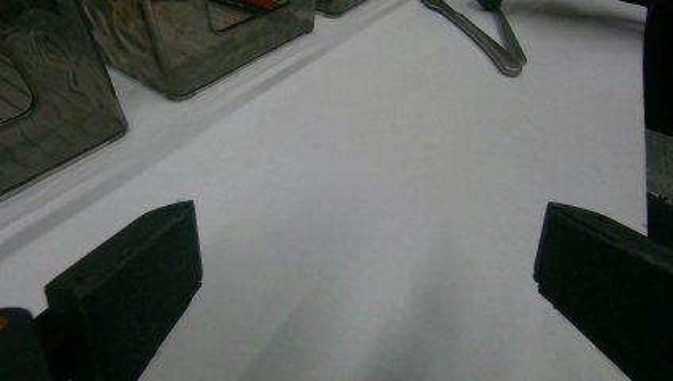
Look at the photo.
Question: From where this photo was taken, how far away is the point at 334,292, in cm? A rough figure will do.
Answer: 14 cm

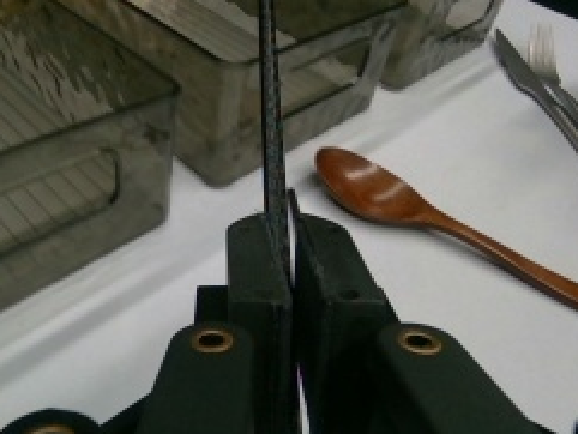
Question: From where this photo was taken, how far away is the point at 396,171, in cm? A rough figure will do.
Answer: 33 cm

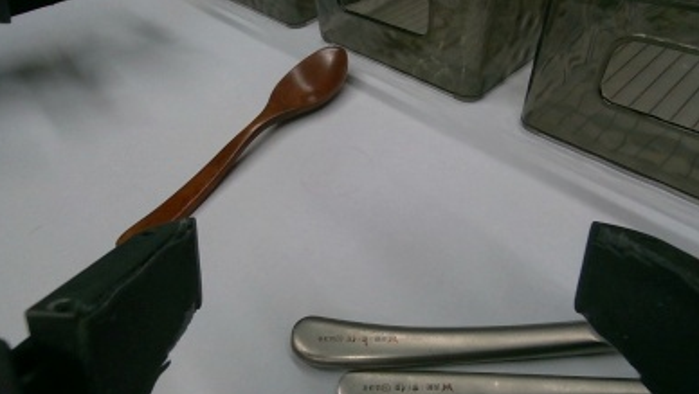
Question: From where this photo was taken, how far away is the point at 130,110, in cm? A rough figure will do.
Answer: 28 cm

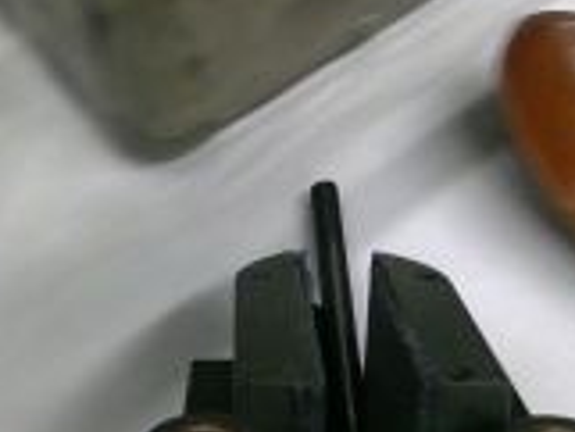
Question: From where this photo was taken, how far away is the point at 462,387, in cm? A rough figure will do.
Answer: 7 cm

